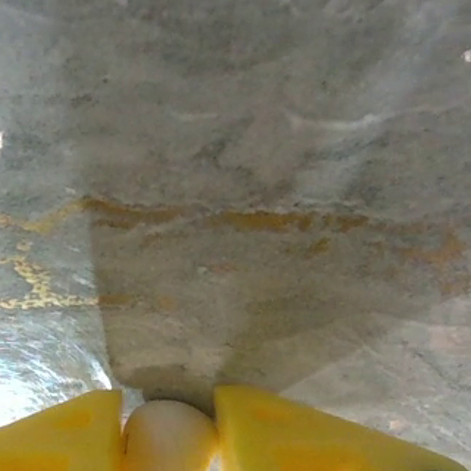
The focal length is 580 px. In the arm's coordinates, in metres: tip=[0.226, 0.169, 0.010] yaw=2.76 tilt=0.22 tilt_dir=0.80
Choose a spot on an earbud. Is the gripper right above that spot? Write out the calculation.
Earbud: at (165, 446)
Spot straight below the gripper: (171, 413)
Offset right in the image ≈ -0.001 m
Offset up in the image ≈ 0.002 m
Image right, in the arm's axes = (cos(yaw), sin(yaw)) = (cos(2.76), sin(2.76)) = (-0.928, 0.372)
Image up, in the arm's axes = (-sin(yaw), cos(yaw)) = (-0.372, -0.928)
Move = offset right × image right + offset up × image up = -0.001 × (-0.928, 0.372) + 0.002 × (-0.372, -0.928) = (0.000, -0.002) m
Goal = tip + move = (0.226, 0.169) + (0.000, -0.002) = (0.226, 0.167) m
Length of the move = √(0.000² + (-0.002)²) = 0.002 m
Lined up (within 0.02 m)? 0.002 < 0.02, so yes
